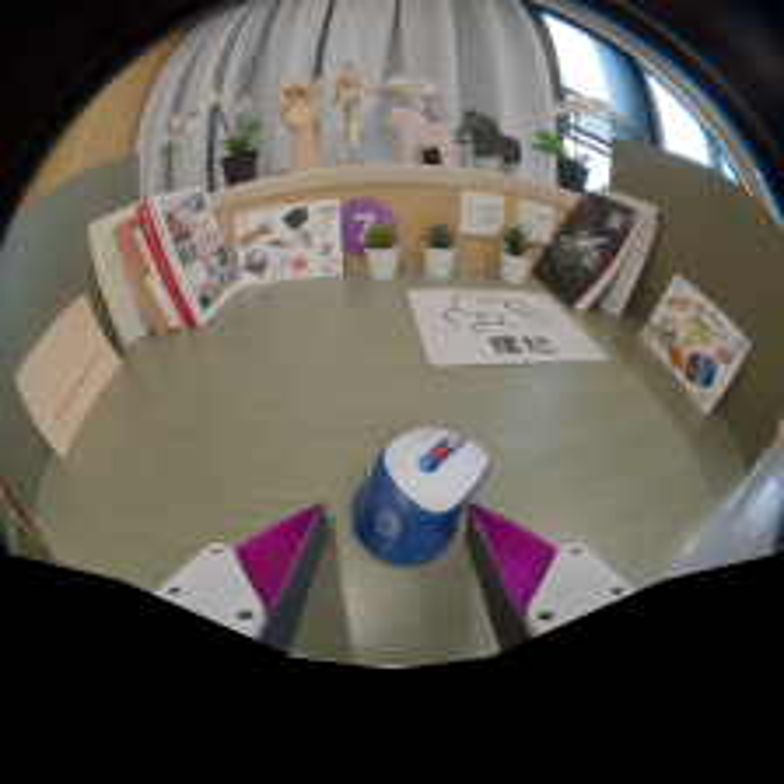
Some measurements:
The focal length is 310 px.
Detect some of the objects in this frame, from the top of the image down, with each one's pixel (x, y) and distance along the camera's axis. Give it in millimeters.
1. sticker sheet: [292, 239], 498 mm
2. small potted succulent: [383, 243], 488 mm
3. small potted succulent: [439, 246], 494 mm
4. book: [589, 250], 425 mm
5. small potted succulent: [516, 257], 507 mm
6. book: [190, 257], 379 mm
7. sticker sheet: [456, 327], 388 mm
8. blue and white mouse: [407, 512], 165 mm

